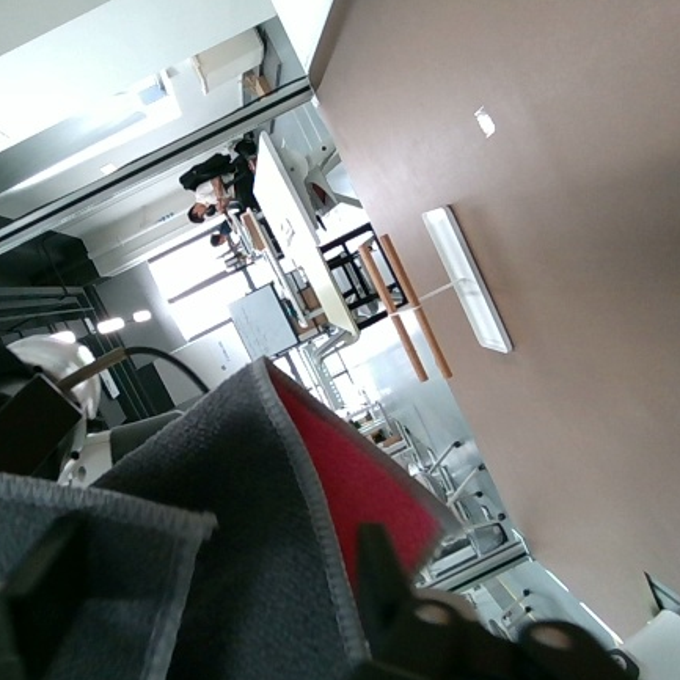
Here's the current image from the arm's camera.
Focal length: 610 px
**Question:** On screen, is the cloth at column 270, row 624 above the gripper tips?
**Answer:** No.

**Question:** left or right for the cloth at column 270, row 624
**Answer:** Right.

